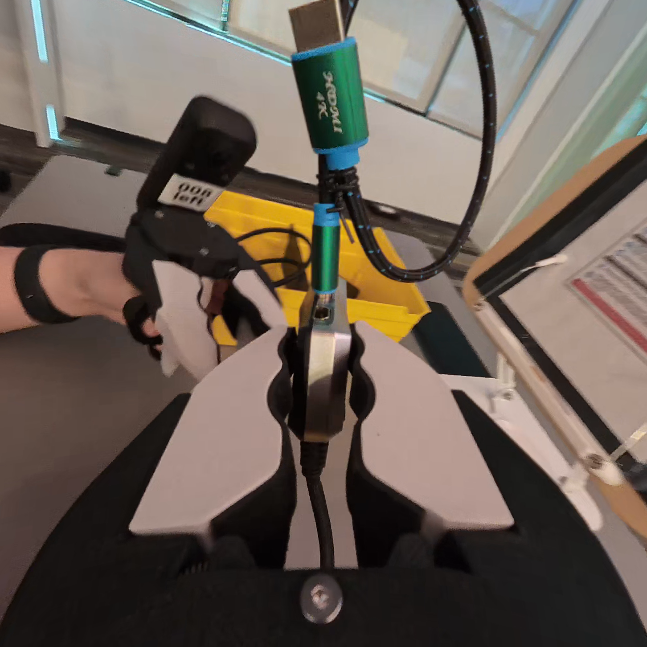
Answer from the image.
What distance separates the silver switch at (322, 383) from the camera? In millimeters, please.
110

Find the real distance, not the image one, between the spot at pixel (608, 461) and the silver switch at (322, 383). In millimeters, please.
285

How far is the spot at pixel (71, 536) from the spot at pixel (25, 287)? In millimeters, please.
317

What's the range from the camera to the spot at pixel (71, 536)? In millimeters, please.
60

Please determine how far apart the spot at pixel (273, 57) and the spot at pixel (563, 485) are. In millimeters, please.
2863

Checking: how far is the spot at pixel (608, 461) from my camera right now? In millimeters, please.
268

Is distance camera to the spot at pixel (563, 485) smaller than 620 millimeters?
yes

